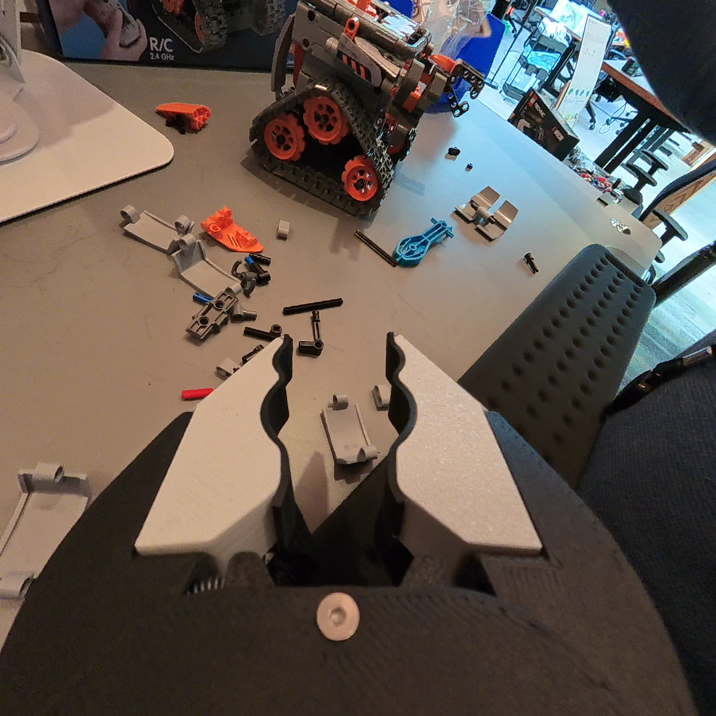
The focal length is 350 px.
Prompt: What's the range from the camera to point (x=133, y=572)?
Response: Around 5.4 cm

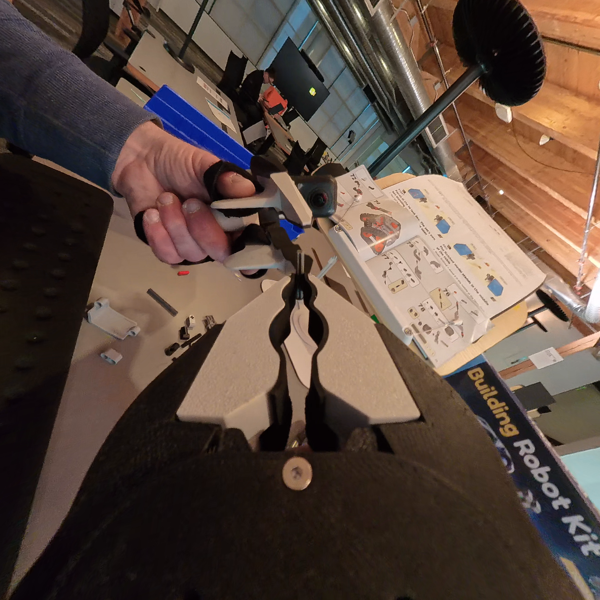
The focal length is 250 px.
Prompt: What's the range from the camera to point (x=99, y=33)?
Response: Around 143.9 cm

